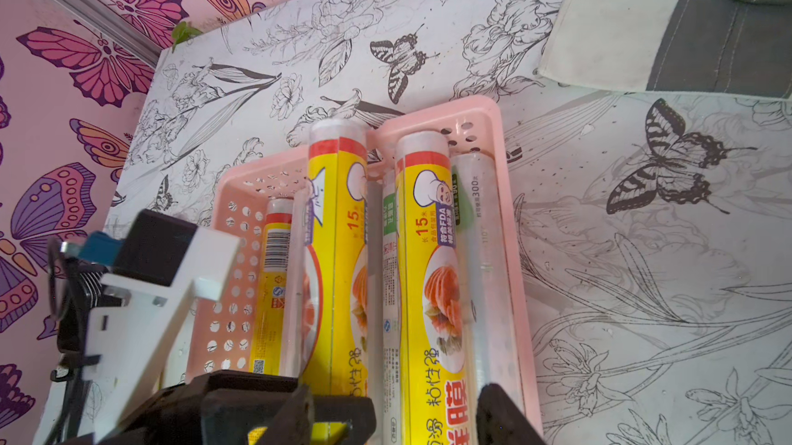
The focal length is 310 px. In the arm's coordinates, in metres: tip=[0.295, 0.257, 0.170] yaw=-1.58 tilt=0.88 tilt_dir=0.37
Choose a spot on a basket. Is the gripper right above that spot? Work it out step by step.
Basket: at (466, 118)
Spot straight below the gripper: (462, 378)
Error right in the picture ≈ 0.015 m
Error up in the picture ≈ 0.152 m
Picture right, in the arm's axes = (cos(yaw), sin(yaw)) = (cos(-1.58), sin(-1.58)) = (-0.009, -1.000)
Picture up, in the arm's axes = (-sin(yaw), cos(yaw)) = (1.000, -0.009)
Move = error right × picture right + error up × picture up = 0.015 × (-0.009, -1.000) + 0.152 × (1.000, -0.009) = (0.152, -0.016) m
Target = tip + move = (0.295, 0.257) + (0.152, -0.016) = (0.447, 0.241) m
Distance to move = √(0.152² + (-0.016)²) = 0.153 m
Lined up (within 0.02 m)? 0.153 ≥ 0.02, so no
